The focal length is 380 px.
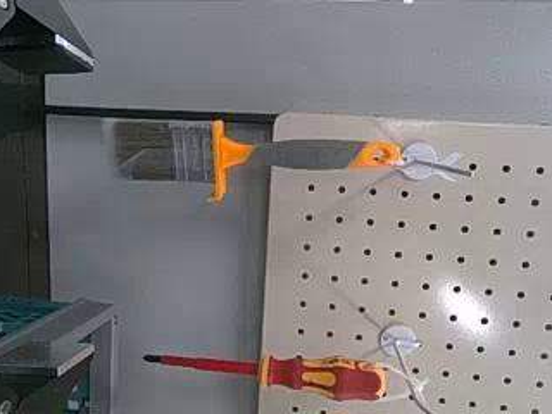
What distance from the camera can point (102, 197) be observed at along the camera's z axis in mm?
411

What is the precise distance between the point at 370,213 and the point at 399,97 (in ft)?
0.39

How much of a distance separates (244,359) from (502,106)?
373 mm

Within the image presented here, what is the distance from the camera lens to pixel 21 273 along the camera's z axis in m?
0.39

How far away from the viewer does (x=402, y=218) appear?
13.76 inches

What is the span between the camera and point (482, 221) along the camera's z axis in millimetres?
342

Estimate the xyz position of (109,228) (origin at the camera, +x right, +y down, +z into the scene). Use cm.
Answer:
(-18.5, 2.4, 41.4)

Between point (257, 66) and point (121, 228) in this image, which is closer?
point (257, 66)

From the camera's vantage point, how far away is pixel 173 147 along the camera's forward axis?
0.29 meters

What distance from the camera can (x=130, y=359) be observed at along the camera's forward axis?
431mm

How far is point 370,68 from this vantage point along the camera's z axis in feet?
1.20

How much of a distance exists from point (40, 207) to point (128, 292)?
13.5cm

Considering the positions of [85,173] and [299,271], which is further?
[85,173]

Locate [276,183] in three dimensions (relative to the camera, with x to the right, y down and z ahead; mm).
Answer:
(1, -22, 360)

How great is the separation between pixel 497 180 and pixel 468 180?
0.083 feet

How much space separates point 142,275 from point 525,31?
456mm

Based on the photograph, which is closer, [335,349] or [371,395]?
[371,395]

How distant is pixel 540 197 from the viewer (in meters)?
0.33

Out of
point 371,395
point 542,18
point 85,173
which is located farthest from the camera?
point 85,173

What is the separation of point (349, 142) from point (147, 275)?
10.65 inches

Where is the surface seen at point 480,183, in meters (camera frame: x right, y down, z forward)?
(0.185, -0.021, 0.338)

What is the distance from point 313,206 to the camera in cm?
35.8

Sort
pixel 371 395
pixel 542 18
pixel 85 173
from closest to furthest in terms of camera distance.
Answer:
pixel 371 395 → pixel 542 18 → pixel 85 173
